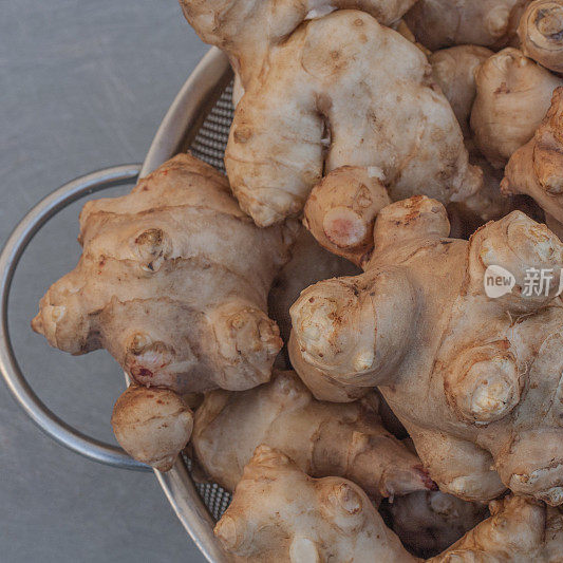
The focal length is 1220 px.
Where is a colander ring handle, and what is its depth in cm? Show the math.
Position in the image: (2, 316)
Opposite edges: (47, 195), (53, 438)
Size in the image = sqrt((53 - 47)^2 + (438 - 195)^2) = 243 px
Physical size: about 6.3 cm
Depth = focal length * physical size / size in the image = 1220 * 6.3 / 243 = 31.6 cm
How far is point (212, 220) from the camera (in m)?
0.278
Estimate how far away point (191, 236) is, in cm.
27.4
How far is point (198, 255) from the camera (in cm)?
27.3
